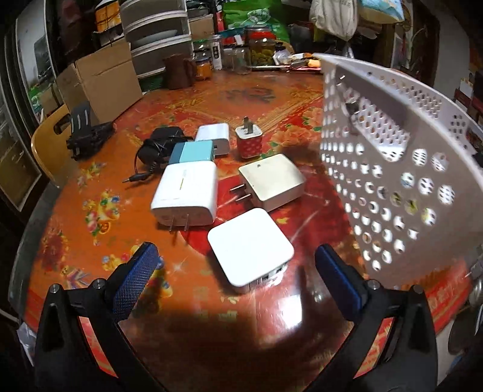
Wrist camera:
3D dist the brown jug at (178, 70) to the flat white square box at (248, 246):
53.5 cm
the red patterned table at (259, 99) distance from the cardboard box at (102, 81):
38.9 cm
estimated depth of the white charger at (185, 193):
14.9 cm
